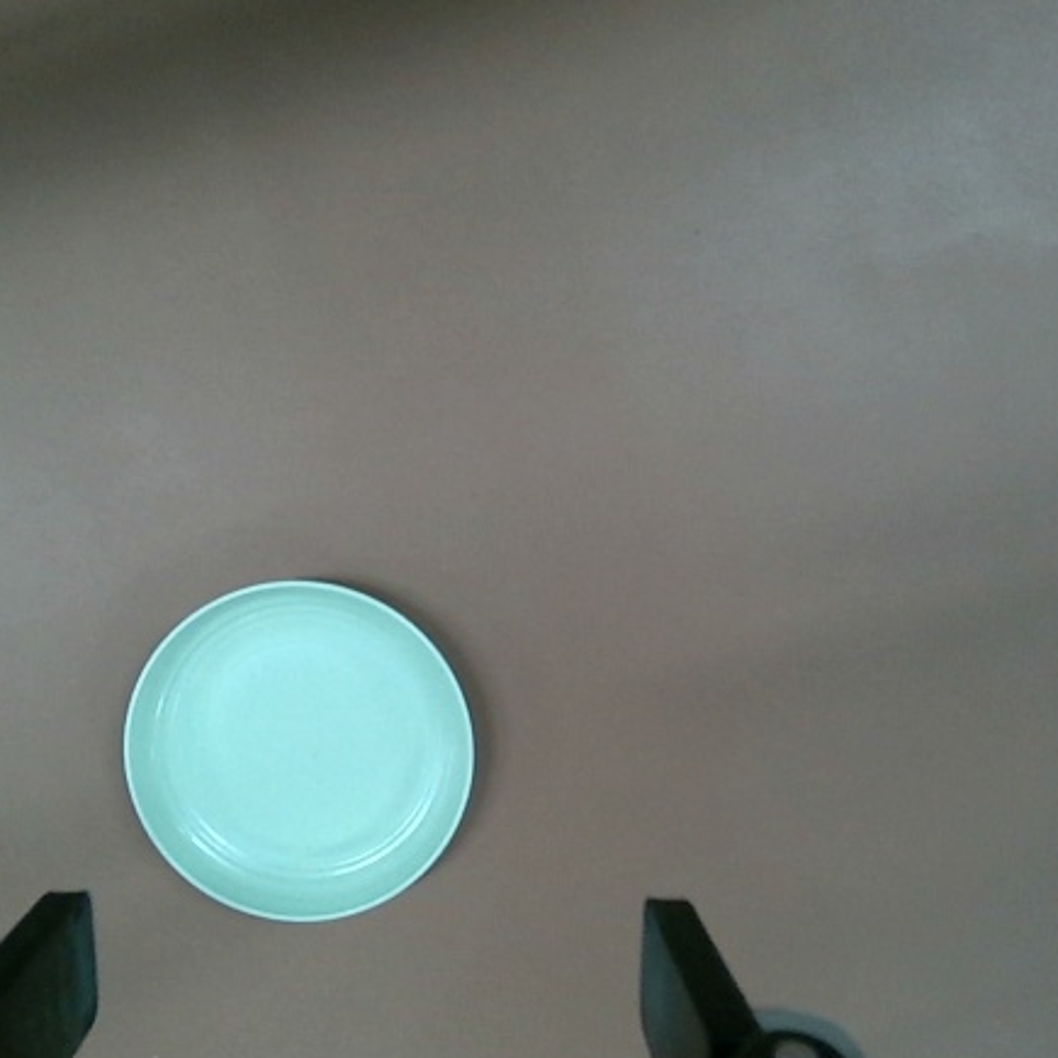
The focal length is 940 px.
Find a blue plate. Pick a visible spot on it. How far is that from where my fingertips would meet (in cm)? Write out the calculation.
Where the fingertips would meet: at (377, 920), depth: about 16.4 cm
Blue plate: at (300, 750), depth: about 55.4 cm
Forward = object depth - fingertip depth = 55.4 - 16.4 = 39.0 cm
Right of the fingertips: about -7.1 cm
Down from the fingertips: about 4.2 cm
Distance = sqrt(forward^2 + right^2 + down^2) = sqrt(39.0^2 + (-7.1)^2 + 4.2^2) = 39.9 cm
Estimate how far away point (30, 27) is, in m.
0.518
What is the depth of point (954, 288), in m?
0.523
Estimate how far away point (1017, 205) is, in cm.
51.8
